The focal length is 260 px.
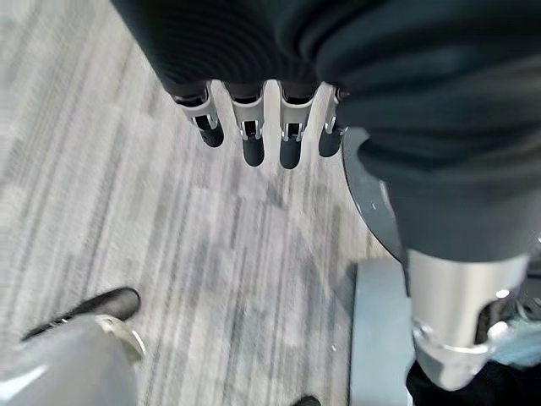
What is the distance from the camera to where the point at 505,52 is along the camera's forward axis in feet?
0.138

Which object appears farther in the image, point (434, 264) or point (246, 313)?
point (246, 313)

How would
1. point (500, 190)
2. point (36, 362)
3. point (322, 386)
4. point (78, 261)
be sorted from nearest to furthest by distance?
point (500, 190) < point (36, 362) < point (78, 261) < point (322, 386)

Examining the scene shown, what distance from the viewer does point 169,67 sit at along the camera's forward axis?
77 mm

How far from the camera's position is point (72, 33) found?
532mm

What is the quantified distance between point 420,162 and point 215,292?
54.7 cm

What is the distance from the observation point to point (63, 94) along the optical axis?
0.508 meters

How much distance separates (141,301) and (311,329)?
37.4 centimetres

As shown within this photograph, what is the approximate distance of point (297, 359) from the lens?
0.597 m

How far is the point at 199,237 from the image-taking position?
560 mm

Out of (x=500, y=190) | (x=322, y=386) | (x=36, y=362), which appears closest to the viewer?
(x=500, y=190)

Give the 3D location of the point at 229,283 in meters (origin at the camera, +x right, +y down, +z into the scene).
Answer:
(-0.103, 0.144, 0.568)

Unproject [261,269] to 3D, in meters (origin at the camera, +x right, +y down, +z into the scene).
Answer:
(-0.036, 0.120, 0.601)

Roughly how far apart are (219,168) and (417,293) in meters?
0.561

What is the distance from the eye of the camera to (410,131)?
57 mm

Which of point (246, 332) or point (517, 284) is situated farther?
point (246, 332)

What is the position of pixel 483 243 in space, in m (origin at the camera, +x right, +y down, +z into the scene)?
(0.050, 0.006, 0.064)

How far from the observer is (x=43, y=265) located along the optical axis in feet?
1.476

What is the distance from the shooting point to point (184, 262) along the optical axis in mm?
540

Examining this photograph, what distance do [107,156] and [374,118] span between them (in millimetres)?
588

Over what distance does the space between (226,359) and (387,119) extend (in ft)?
1.934

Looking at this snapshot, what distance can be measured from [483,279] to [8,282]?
61.3 centimetres
